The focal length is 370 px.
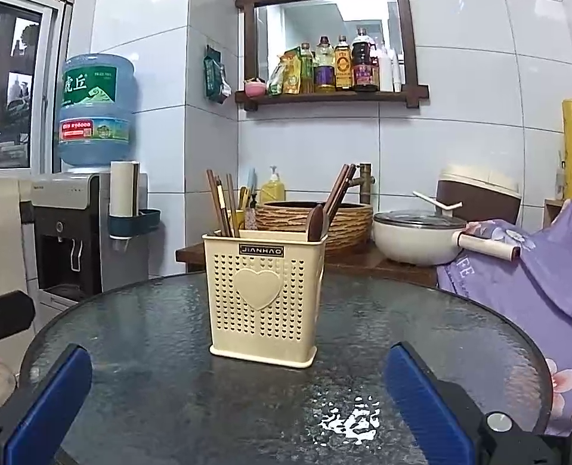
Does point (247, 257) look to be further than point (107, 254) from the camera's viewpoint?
No

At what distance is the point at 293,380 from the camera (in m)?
0.402

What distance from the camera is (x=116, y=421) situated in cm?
29.1

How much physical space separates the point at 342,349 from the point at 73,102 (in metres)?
1.080

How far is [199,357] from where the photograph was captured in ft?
1.463

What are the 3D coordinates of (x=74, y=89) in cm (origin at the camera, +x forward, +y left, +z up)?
(98.2, 66.8, 47.5)

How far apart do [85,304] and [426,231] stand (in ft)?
2.691

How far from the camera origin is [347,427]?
12.25 inches

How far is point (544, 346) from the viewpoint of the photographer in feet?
2.015

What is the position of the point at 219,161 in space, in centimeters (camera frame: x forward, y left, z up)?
(140.2, 25.5, 28.0)

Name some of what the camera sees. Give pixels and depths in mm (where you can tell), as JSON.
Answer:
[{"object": "spoon", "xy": [321, 217], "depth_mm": 398}, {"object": "white pot", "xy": [412, 235], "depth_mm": 938}, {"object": "round dark glass table", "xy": [141, 331]}, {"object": "cream perforated utensil holder", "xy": [266, 297], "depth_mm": 425}]

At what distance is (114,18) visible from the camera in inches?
47.32

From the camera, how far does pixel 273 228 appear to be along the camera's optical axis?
1099 mm

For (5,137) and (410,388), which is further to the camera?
(5,137)

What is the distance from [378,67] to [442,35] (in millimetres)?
338

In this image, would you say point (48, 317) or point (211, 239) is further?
point (48, 317)

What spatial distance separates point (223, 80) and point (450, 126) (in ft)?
2.859

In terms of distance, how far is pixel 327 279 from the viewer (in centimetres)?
85.4
